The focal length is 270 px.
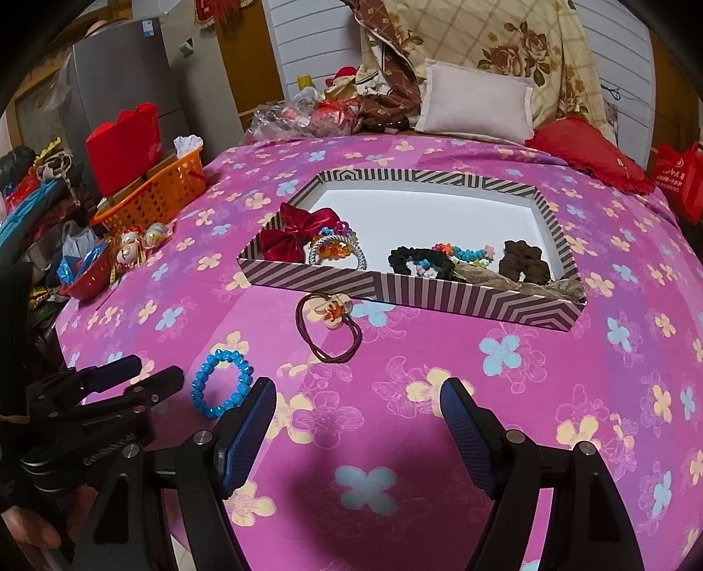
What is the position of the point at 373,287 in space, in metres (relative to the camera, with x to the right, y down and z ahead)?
(0.016, -0.020, 0.224)

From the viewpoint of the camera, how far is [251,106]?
42.12 inches

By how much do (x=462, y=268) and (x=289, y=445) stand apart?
0.621ft

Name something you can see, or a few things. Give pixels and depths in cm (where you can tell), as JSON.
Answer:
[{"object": "box", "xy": [439, 298], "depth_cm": 20.8}, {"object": "hair tie", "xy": [329, 325]}]

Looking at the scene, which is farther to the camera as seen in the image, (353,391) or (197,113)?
(197,113)

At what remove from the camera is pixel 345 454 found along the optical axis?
0.522ft

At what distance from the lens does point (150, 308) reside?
0.296m

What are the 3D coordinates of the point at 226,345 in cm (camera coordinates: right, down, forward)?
(-11.9, 3.1, 23.4)

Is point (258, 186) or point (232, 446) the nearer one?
point (232, 446)

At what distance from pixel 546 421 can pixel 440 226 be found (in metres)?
0.240

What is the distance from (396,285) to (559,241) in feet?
0.629

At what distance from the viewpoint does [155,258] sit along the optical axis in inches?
15.26

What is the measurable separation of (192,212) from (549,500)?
692 mm

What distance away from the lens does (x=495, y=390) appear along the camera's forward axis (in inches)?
6.67

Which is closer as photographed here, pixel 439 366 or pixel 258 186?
pixel 439 366

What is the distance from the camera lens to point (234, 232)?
1.246 ft

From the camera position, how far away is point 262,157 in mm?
663

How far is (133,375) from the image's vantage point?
6.66 inches
